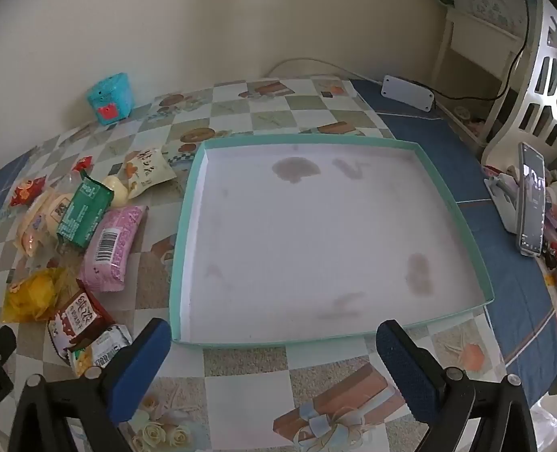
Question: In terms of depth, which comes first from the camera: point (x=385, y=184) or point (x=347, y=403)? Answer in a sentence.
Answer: Of point (x=385, y=184) and point (x=347, y=403), the shallower in depth is point (x=347, y=403).

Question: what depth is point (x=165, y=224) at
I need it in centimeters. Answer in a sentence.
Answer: The camera is separated from point (x=165, y=224) by 25.0 cm.

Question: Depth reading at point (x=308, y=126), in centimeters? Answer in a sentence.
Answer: From the viewpoint of this photo, point (x=308, y=126) is 35.8 cm away.

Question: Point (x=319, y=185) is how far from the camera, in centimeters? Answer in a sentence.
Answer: Point (x=319, y=185) has a depth from the camera of 28.1 cm.

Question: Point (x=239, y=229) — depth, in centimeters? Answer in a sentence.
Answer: The camera is separated from point (x=239, y=229) by 24.3 cm.

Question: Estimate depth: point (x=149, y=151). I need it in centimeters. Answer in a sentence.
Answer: The scene depth at point (x=149, y=151) is 29.6 cm.

